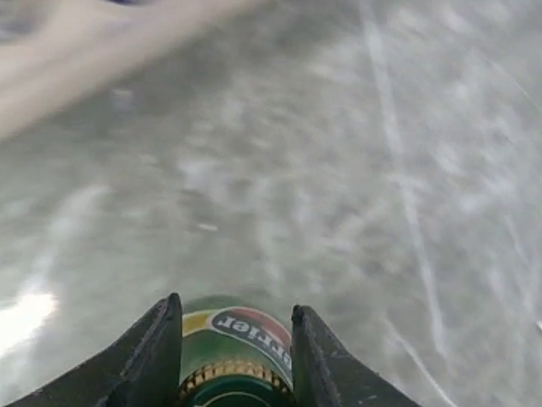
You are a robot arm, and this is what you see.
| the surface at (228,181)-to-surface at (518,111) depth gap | 6.8 cm. |
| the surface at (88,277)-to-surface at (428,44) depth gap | 9.6 cm. |
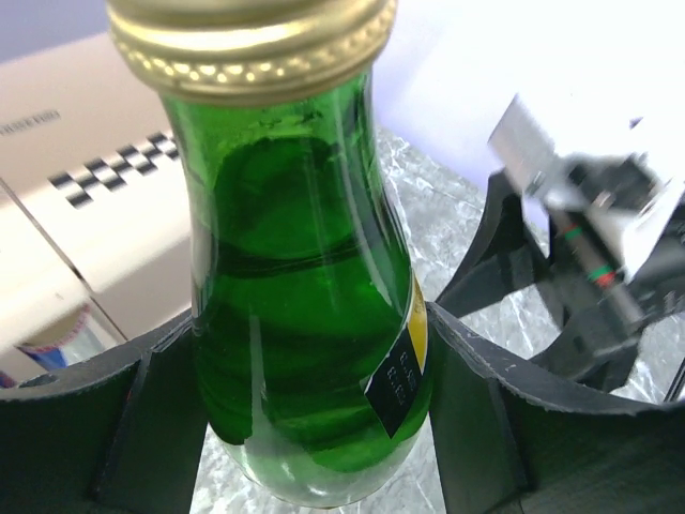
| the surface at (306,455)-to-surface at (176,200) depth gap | 18.3 cm. |
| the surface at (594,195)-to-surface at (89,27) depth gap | 32.8 cm. |
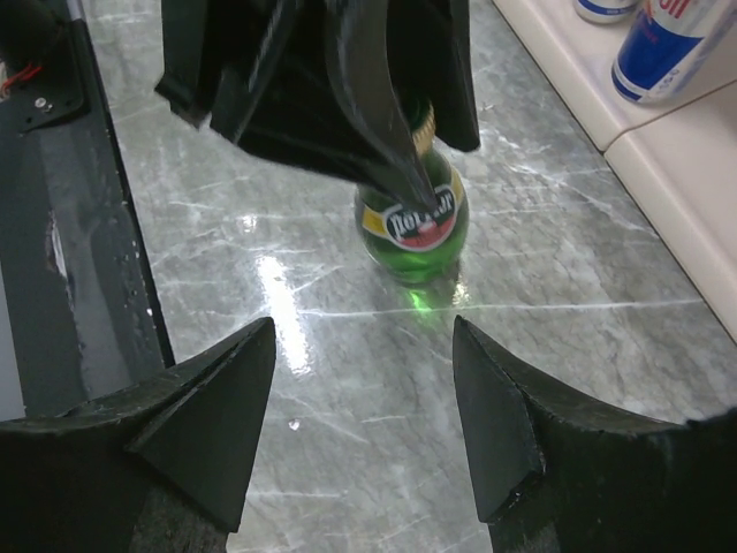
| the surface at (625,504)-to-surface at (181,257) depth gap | 32.3 cm. |
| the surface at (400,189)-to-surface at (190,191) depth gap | 22.0 cm. |
